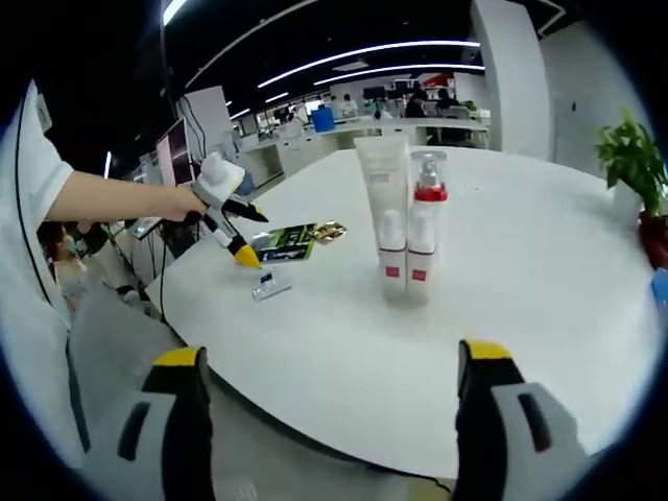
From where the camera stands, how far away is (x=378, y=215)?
0.845 ft

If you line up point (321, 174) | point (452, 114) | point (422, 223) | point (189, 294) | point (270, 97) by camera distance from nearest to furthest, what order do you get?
point (422, 223) → point (189, 294) → point (321, 174) → point (452, 114) → point (270, 97)

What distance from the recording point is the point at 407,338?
0.216 meters

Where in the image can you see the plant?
(626, 167)

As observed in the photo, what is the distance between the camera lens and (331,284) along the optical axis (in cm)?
31.6

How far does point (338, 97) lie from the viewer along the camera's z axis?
4567 mm

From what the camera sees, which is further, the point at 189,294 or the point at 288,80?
the point at 288,80

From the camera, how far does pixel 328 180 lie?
28.61 inches

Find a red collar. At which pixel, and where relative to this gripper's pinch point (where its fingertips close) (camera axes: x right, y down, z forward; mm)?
(431, 193), offset (93, -114, 80)

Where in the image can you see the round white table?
(564,313)

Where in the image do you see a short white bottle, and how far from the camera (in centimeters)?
[391,261], 22.9 centimeters

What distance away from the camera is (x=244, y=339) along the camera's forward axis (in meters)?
0.259

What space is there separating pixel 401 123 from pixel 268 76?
383.2 centimetres

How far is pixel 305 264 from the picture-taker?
0.367 m

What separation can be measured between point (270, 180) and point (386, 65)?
401.8 centimetres

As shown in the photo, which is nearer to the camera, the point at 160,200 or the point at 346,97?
the point at 160,200

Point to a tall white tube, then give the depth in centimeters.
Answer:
[382, 198], 24.4 centimeters

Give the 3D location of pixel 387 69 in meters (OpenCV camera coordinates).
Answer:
(1.352, -4.377, 3.863)

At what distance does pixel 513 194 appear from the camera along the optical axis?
0.415m

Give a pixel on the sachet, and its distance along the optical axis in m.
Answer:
(282, 242), 0.439 m

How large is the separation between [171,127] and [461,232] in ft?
2.914

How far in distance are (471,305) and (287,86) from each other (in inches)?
239.60

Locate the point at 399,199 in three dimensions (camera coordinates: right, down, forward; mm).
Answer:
(77, -57, 238)
